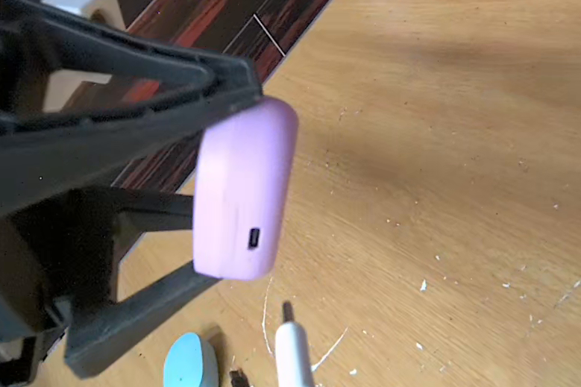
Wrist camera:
What size is the lilac headset case located at column 245, row 150 along its longest edge?
Answer:
48 millimetres
Tell me the distance from the camera to the lilac headset case located at column 245, row 150.
Answer:
129 millimetres
Give your best guess for how wide the lilac headset case located at column 245, row 150 is.
Answer:
25 millimetres
